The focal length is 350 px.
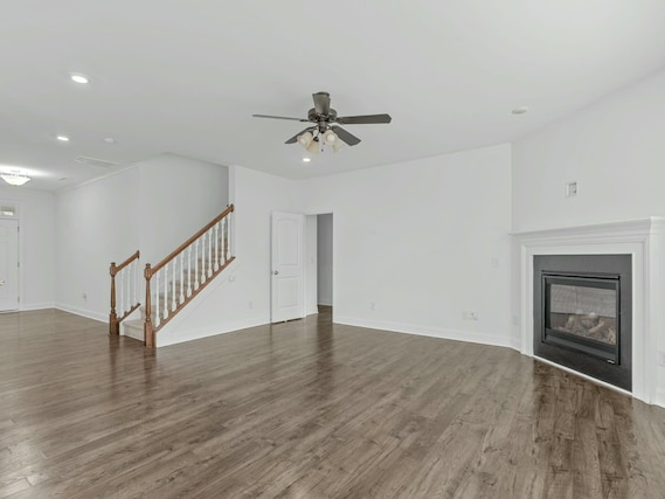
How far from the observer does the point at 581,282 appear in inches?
146

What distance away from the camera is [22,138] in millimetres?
4532

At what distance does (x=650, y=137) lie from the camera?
3091 millimetres

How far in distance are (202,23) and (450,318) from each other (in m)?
4.62

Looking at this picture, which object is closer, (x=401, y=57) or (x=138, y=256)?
(x=401, y=57)

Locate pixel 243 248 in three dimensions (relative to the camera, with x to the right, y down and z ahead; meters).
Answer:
(-1.52, -0.02, 5.99)

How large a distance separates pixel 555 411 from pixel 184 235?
19.9ft

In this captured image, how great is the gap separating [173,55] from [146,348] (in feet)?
12.0

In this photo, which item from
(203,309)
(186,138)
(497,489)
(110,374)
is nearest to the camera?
(497,489)

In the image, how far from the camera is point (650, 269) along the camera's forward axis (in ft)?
9.89

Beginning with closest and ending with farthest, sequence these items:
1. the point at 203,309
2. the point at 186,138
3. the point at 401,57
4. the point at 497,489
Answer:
the point at 497,489, the point at 401,57, the point at 186,138, the point at 203,309

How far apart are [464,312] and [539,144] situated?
7.86 feet

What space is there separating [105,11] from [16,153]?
451 cm

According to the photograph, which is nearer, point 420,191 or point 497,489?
point 497,489

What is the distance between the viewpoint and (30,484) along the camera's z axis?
6.21 feet

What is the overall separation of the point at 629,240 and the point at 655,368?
1.10 m

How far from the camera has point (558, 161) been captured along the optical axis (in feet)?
13.1

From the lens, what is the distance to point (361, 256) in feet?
20.2

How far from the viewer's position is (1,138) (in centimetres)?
451

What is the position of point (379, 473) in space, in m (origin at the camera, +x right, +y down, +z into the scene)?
(0.26, 1.28, 2.01)

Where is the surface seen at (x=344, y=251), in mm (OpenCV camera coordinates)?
(207, 41, 6394)

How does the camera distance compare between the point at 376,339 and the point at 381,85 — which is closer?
the point at 381,85

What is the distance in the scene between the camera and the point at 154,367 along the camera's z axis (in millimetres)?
3865
